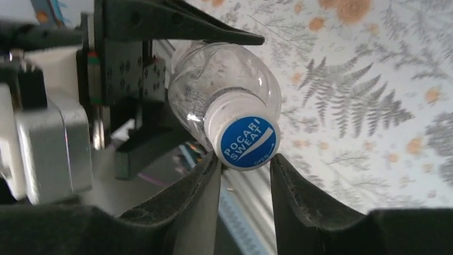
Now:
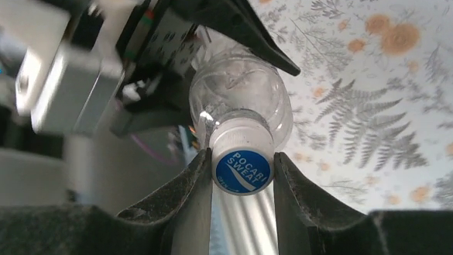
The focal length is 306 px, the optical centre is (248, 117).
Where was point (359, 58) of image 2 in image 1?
[323, 35]
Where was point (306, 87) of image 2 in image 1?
[283, 76]
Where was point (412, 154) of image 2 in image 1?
[397, 111]
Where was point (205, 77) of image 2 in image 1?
moved
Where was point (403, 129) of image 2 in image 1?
[382, 90]
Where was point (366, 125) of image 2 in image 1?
[349, 96]
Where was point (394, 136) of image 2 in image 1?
[376, 99]
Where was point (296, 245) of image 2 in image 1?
on the gripper
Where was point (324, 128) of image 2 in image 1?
[312, 110]
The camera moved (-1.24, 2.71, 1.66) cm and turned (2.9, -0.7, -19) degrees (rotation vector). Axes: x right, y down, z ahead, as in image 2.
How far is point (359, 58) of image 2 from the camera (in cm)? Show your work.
Match in image 1: (323, 35)
Lens distortion: small
Corrected for the turn = (323, 35) rotated by (-2.9, 0.7, 19) degrees = (346, 80)
Disparity in y = 80 - 58 = 22 px
Pixels from centre = 80 - 117 = -37 px
Depth = (focal length · move down - pixels from centre · move ahead) / disparity = (306 · 2.71 - (-37) · 1.66) / 22 = (829.26 - (-61.42)) / 22 = 890.68 / 22 = 40.5 cm
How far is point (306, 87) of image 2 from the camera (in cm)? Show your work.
Match in image 1: (283, 76)
Lens distortion: small
Corrected for the turn = (283, 76) rotated by (-2.9, 0.7, 19) degrees = (295, 106)
Disparity in y = 106 - 87 = 19 px
Pixels from centre = 106 - 117 = -11 px
Depth = (focal length · move down - pixels from centre · move ahead) / disparity = (306 · 2.71 - (-11) · 1.66) / 19 = (829.26 - (-18.26)) / 19 = 847.52 / 19 = 44.6 cm
